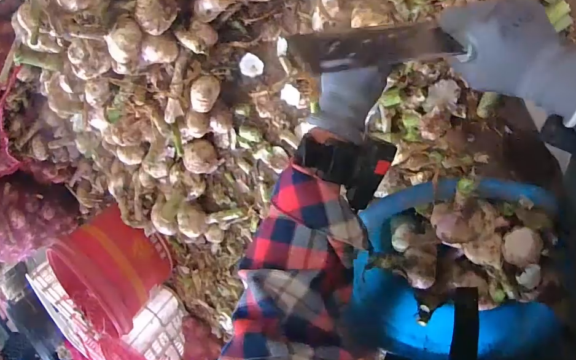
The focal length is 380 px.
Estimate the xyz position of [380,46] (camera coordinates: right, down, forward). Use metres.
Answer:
(0.064, -0.095, 0.251)

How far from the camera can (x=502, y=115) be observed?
0.412m

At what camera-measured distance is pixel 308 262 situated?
30.7 centimetres

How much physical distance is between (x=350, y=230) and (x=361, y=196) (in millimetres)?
56

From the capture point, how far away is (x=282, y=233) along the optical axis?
31.2cm

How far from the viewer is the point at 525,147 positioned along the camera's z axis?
0.420m

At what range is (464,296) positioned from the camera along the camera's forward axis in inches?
16.93

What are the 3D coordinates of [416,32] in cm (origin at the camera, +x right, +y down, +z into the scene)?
(9.4, -11.2, 25.8)

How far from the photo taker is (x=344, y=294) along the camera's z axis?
0.340 meters

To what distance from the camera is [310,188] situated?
0.307m

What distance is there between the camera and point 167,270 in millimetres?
915

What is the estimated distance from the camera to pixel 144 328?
3.037ft

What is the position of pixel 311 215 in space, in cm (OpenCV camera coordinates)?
(1.8, 2.9, 30.7)

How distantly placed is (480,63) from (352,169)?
0.482ft
